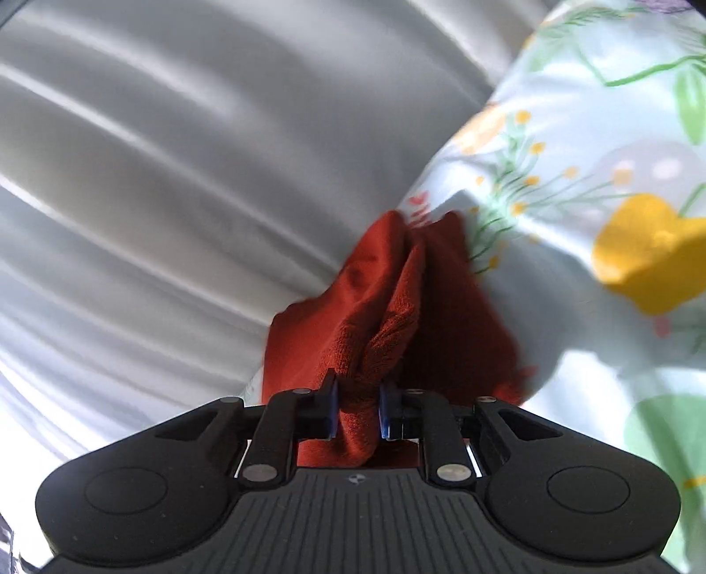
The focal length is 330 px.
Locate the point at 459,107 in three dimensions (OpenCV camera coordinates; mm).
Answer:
(130, -249, 361)

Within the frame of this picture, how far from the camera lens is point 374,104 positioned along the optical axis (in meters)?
0.357

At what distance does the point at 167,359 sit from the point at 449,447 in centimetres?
70.1

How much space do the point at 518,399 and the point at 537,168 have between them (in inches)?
6.40

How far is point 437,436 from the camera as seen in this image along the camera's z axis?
0.227 feet

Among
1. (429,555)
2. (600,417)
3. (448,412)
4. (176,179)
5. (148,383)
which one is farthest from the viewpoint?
(148,383)

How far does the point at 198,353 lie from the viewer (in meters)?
0.577

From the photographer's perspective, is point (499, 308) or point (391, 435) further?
point (499, 308)

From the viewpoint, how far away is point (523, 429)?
7.3 centimetres

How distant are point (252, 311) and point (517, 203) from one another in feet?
1.363

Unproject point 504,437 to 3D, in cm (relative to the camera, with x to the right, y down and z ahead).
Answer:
(3.3, 3.1, 6.6)

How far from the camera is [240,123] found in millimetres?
350

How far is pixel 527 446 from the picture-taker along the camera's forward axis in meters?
0.060

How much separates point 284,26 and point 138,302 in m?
0.493

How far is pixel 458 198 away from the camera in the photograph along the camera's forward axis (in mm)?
271

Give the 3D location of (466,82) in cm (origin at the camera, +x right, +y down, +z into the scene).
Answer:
(13.6, -27.5, 33.6)

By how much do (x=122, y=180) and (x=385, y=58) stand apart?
38.5cm

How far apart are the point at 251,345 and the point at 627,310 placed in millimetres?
577

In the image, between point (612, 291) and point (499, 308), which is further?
point (499, 308)

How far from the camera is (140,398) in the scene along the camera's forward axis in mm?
707

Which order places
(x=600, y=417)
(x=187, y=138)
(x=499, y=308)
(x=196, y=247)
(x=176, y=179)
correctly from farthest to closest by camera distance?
(x=196, y=247) > (x=176, y=179) > (x=187, y=138) > (x=499, y=308) > (x=600, y=417)

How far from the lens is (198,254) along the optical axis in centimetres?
44.4

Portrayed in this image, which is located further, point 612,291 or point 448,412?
point 612,291
